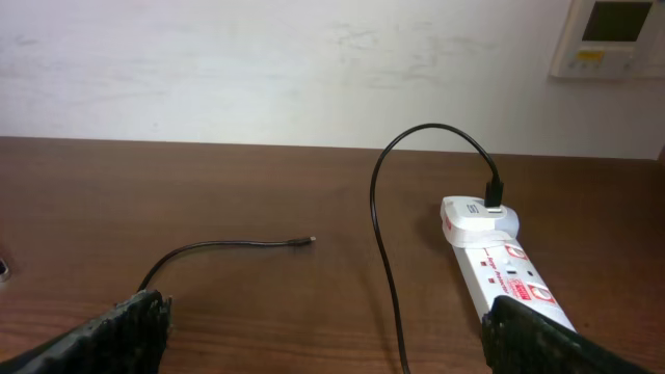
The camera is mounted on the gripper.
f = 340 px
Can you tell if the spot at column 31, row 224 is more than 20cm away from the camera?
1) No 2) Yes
2) Yes
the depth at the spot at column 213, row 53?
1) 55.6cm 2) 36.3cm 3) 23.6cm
1) 55.6cm
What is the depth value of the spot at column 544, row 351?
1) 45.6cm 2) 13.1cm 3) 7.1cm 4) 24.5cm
3) 7.1cm
